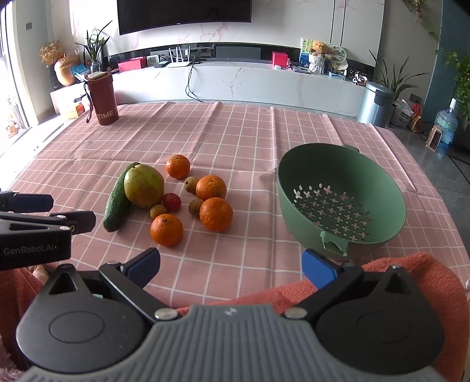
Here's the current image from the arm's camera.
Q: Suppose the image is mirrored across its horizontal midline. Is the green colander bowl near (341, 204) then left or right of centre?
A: Right.
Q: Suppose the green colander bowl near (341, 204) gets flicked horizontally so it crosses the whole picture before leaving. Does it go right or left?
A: Left.
